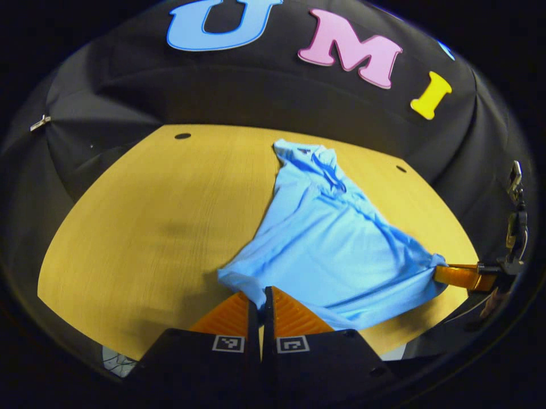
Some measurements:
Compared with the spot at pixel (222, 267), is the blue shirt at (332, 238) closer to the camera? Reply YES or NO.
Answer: NO
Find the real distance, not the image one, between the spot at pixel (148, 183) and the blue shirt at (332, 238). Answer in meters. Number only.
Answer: 0.334
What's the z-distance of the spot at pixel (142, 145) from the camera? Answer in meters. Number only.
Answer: 0.389
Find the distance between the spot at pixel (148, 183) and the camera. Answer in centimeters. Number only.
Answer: 28.0
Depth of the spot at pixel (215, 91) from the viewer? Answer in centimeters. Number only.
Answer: 44.7
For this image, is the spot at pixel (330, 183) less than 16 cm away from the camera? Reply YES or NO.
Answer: NO
